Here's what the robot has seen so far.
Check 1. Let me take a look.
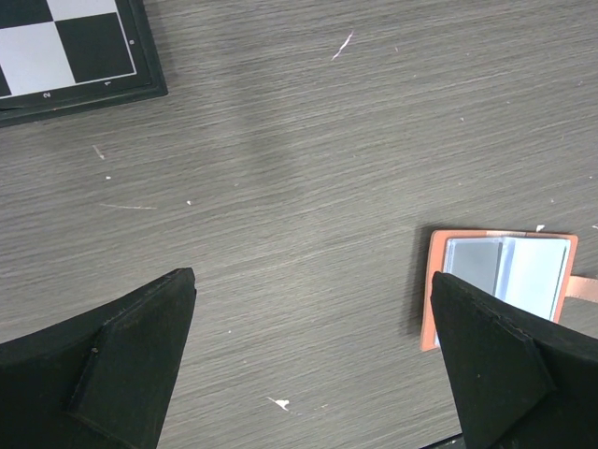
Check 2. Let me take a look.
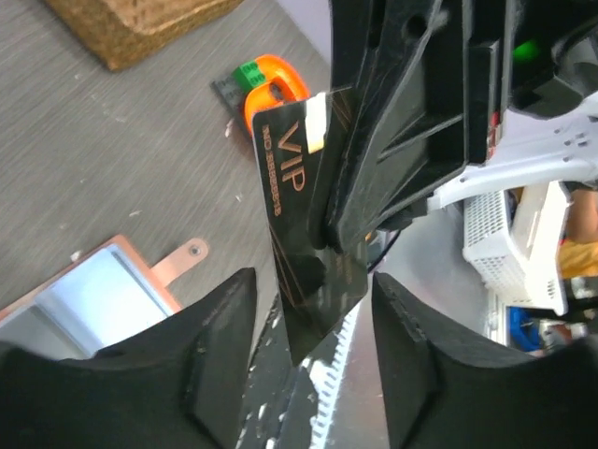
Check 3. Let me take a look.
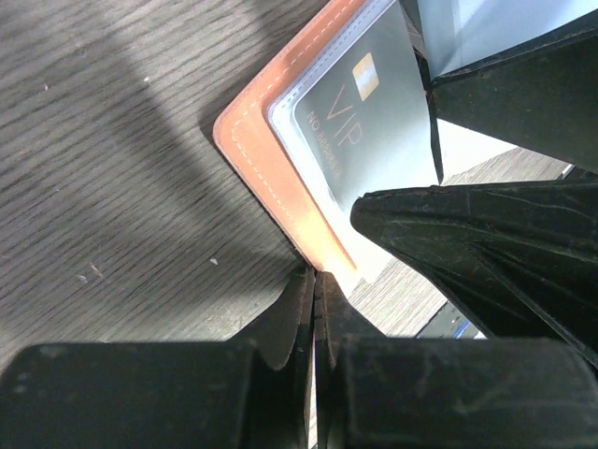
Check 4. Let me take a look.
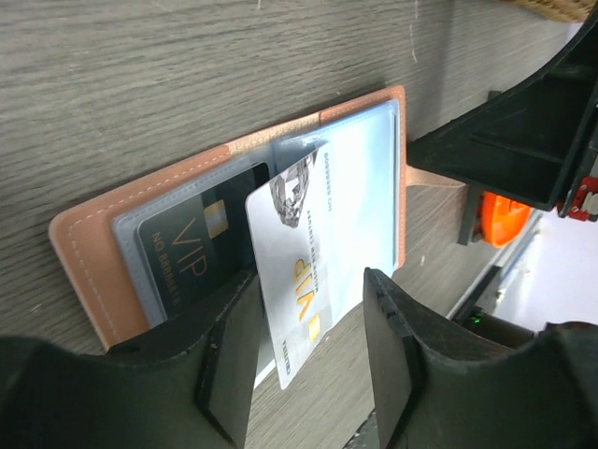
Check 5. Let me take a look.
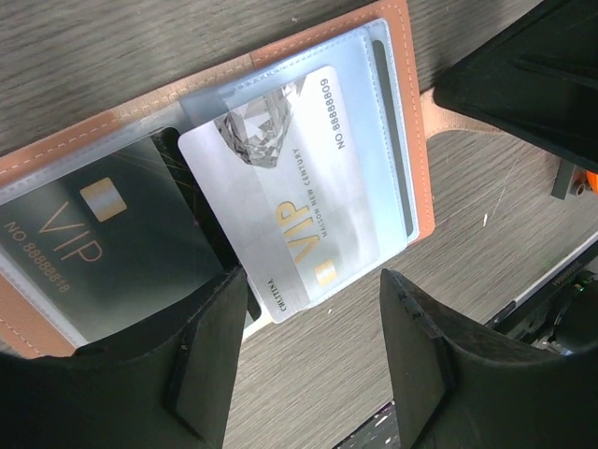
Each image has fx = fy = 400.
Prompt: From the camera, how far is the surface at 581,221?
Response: about 30.4 cm

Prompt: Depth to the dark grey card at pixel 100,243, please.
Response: about 12.0 cm

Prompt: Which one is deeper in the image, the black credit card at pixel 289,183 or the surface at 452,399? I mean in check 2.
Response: the black credit card at pixel 289,183

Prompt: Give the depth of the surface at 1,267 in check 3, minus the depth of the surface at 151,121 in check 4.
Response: -3.3 cm

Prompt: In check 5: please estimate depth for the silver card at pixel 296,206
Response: about 14.8 cm

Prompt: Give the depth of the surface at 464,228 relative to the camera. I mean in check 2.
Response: about 84.9 cm

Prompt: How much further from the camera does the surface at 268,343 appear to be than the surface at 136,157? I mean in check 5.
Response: about 6.7 cm

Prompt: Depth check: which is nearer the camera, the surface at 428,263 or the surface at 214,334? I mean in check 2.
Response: the surface at 214,334

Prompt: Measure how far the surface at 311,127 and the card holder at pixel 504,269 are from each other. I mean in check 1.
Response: about 21.4 cm

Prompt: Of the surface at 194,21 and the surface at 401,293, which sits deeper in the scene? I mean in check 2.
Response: the surface at 194,21

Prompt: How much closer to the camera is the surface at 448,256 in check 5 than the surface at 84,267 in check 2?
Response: 10.1 cm

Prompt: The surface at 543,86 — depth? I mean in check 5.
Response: about 13.6 cm

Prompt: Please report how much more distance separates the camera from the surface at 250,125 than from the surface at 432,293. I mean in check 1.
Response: about 15.1 cm

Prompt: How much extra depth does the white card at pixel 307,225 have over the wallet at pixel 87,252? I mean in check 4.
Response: about 5.5 cm

